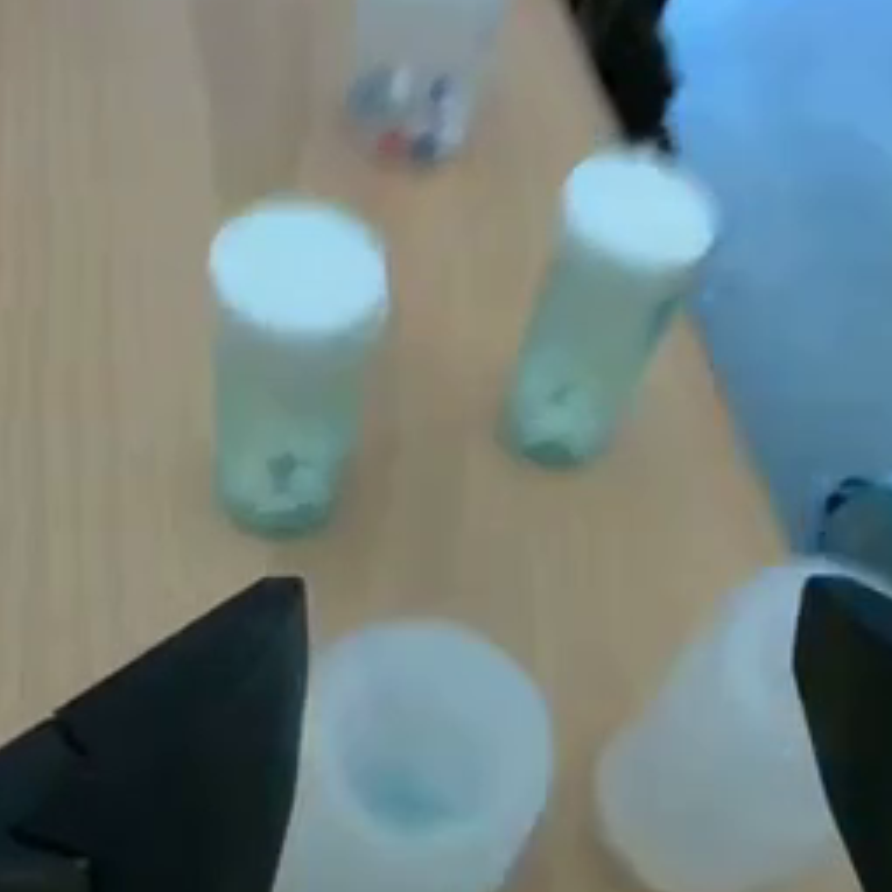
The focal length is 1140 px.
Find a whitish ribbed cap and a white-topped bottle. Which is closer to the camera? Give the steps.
Whitish ribbed cap: at (299, 260), depth ≈ 17.0 cm
White-topped bottle: at (638, 204), depth ≈ 19.1 cm
Comparison: 17.0 < 19.1
Answer: whitish ribbed cap
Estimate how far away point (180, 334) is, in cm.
23.8
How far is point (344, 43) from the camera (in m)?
0.302
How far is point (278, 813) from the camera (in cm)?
9.8
